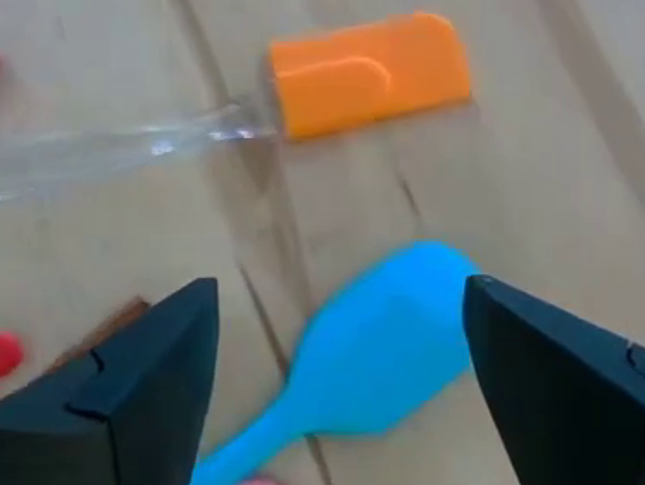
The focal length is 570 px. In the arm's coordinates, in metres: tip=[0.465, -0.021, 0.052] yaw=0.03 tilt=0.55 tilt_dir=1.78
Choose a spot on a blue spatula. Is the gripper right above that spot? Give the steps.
Blue spatula: pixel (364, 356)
Going straight down, the gripper lands at: (358, 309)
Error right in the image ≈ 0.002 m
Error up in the image ≈ -0.013 m
Image right, in the arm's axes = (cos(yaw), sin(yaw)) = (cos(0.03), sin(0.03)) = (1.000, 0.030)
Image up, in the arm's axes = (-sin(yaw), cos(yaw)) = (-0.030, 1.000)
Move = error right * image right + error up * image up = 0.002 * (1.000, 0.030) + (-0.013) * (-0.030, 1.000) = (0.002, -0.013) m
Target = tip + move = (0.465, -0.021) + (0.002, -0.013) = (0.467, -0.034) m
Distance to move = sqrt(0.002^2 + (-0.013)^2) = 0.013 m
Lined up (within 0.02 m)? 0.013 < 0.02, so yes
